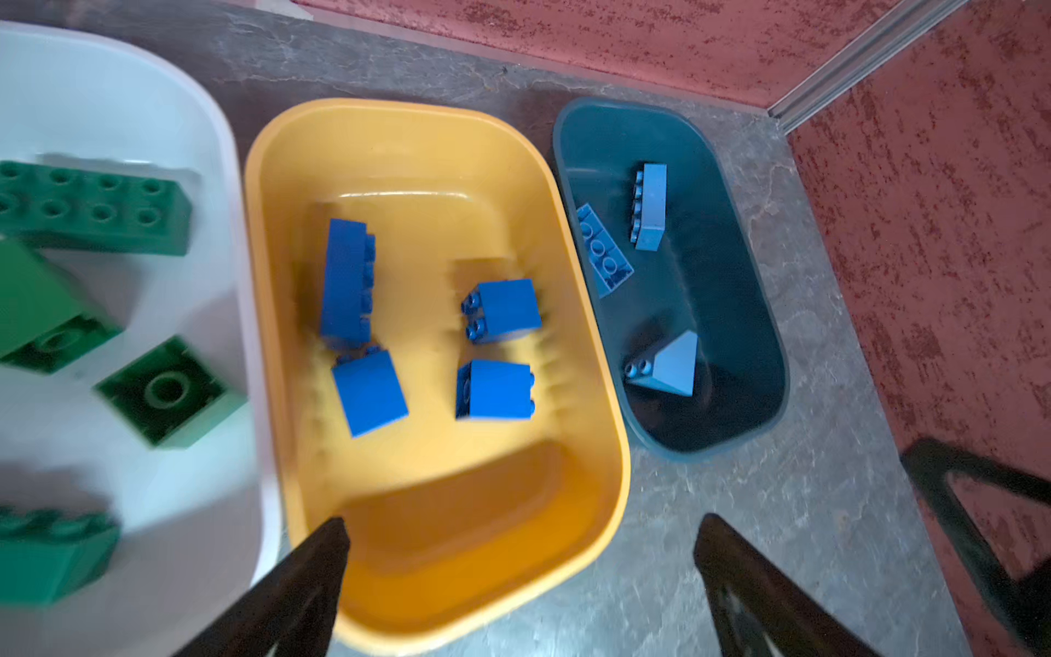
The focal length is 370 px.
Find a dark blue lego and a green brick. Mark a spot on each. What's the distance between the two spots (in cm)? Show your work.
Dark blue lego: pixel (494, 386), depth ≈ 21.8 cm
Green brick: pixel (144, 206), depth ≈ 17.9 cm
Offset across the image ≈ 18.9 cm
Depth offset = 21.8 - 17.9 = 3.9 cm
Distance = sqrt(offset across the image^2 + depth offset^2) = sqrt(18.9^2 + 3.9^2) = 19.3 cm
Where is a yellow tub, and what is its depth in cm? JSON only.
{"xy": [479, 509], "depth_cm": 22.7}
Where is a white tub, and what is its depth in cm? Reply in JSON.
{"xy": [96, 103], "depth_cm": 16.9}
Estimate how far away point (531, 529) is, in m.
0.219
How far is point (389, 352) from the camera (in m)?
0.230
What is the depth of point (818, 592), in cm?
32.5
